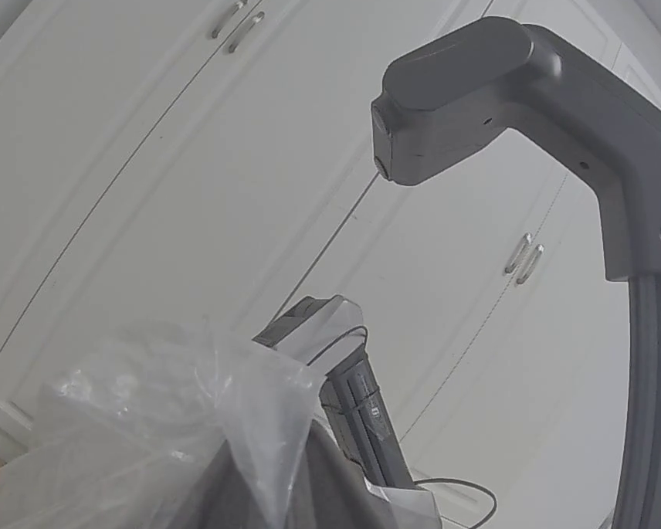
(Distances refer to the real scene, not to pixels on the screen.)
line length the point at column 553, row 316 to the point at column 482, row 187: 36.9 centimeters
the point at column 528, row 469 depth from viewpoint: 99.0 centimeters
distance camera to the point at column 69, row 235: 64.8 centimeters
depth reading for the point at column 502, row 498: 93.4 centimeters
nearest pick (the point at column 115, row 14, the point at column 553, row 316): the point at column 115, row 14
